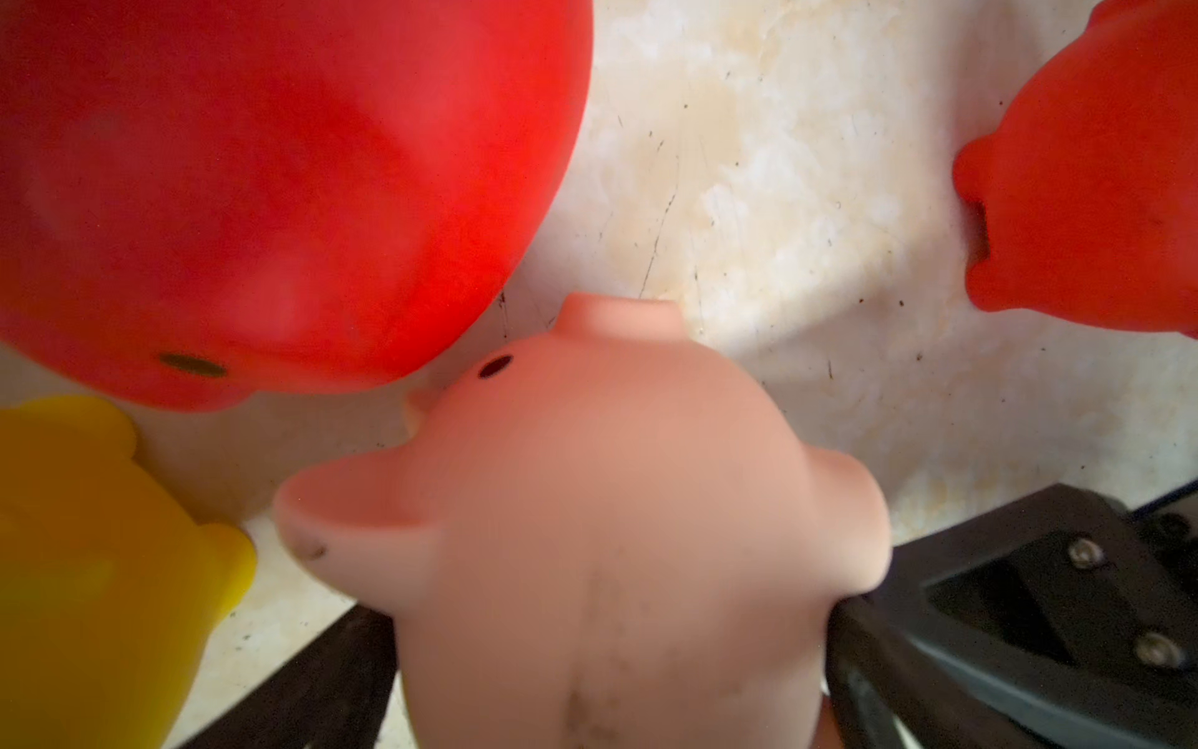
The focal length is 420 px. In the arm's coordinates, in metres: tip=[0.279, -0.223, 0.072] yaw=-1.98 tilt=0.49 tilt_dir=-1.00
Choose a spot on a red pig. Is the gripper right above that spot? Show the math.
Red pig: pixel (1083, 175)
Where the gripper would land: (555, 502)
Offset right in the image ≈ 0.187 m
Offset up in the image ≈ 0.113 m
Image right, in the arm's axes = (cos(yaw), sin(yaw)) = (cos(-1.98), sin(-1.98)) = (-0.398, -0.917)
Image up, in the arm's axes = (-sin(yaw), cos(yaw)) = (0.917, -0.398)
Move = offset right × image right + offset up × image up = 0.187 × (-0.398, -0.917) + 0.113 × (0.917, -0.398) = (0.029, -0.216) m
New position = tip + move = (0.279, -0.223) + (0.029, -0.216) = (0.308, -0.439) m
Distance to move = √(0.029² + (-0.216)²) = 0.218 m
Lined up (within 0.02 m)? 0.218 ≥ 0.02, so no
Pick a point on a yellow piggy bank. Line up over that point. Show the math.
Yellow piggy bank: pixel (122, 581)
Where the gripper would land: (555, 502)
Offset right in the image ≈ -0.093 m
Offset up in the image ≈ 0.014 m (measured in the arm's xy plane; from this camera angle, the point appears below the landing spot)
Image right, in the arm's axes = (cos(yaw), sin(yaw)) = (cos(-1.98), sin(-1.98)) = (-0.398, -0.917)
Image up, in the arm's axes = (-sin(yaw), cos(yaw)) = (0.917, -0.398)
Move = offset right × image right + offset up × image up = -0.093 × (-0.398, -0.917) + 0.014 × (0.917, -0.398) = (0.050, 0.080) m
New position = tip + move = (0.279, -0.223) + (0.050, 0.080) = (0.329, -0.143) m
Distance to move = √(0.050² + 0.080²) = 0.094 m
Already lined up (within 0.02 m)? 0.094 ≥ 0.02, so no
